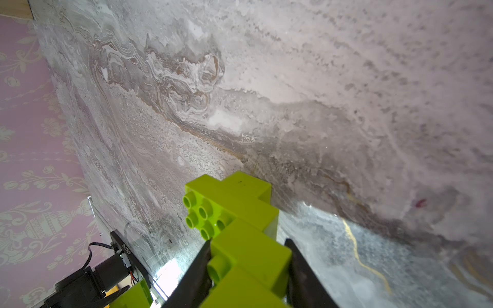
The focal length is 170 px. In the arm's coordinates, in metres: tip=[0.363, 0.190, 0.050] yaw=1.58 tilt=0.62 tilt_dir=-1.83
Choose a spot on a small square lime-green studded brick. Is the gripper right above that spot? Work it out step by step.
Small square lime-green studded brick: at (242, 247)
Going straight down, the gripper lands at: (279, 210)
Error right in the image ~ 0.006 m (measured parallel to the ground, though from here the point appears left of the landing spot)
Error up in the image ~ 0.016 m (measured parallel to the ground, though from here the point appears below the landing spot)
Image right, in the arm's axes = (cos(yaw), sin(yaw)) = (cos(1.58), sin(1.58)) = (-0.009, 1.000)
Image up, in the arm's axes = (-sin(yaw), cos(yaw)) = (-1.000, -0.009)
Move = error right * image right + error up * image up = 0.006 * (-0.009, 1.000) + 0.016 * (-1.000, -0.009) = (-0.016, 0.006) m
Target = tip + move = (0.363, 0.190) + (-0.016, 0.006) = (0.347, 0.196) m
Length of the move = sqrt((-0.016)**2 + 0.006**2) = 0.017 m
Lined up (within 0.02 m)? 0.017 < 0.02, so yes
